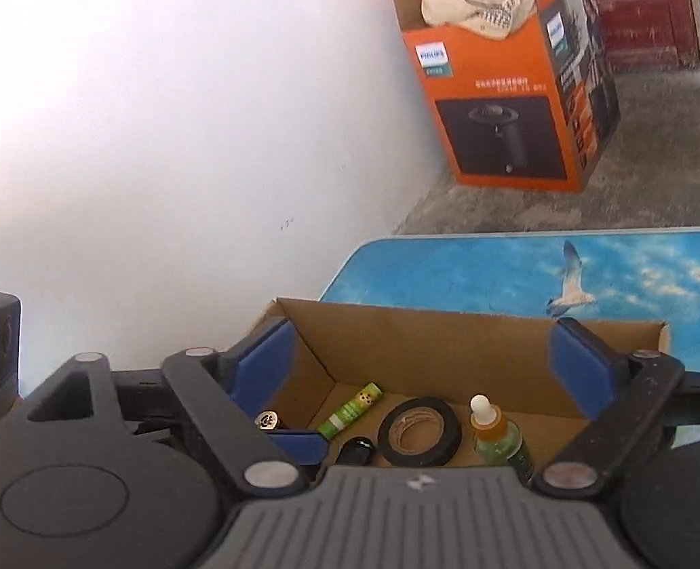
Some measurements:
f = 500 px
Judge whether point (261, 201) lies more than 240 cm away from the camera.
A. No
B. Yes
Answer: A
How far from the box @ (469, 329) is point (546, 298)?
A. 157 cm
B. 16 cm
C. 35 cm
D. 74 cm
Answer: B
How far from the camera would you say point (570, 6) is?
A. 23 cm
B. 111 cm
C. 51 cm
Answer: B
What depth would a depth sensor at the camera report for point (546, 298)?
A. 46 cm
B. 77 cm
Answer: A
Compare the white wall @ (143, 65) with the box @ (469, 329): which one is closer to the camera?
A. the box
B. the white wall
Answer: A
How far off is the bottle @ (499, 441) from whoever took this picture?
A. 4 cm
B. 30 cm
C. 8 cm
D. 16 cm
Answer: B
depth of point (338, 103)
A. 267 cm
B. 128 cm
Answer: B
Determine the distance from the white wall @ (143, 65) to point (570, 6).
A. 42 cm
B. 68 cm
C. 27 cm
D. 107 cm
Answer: D
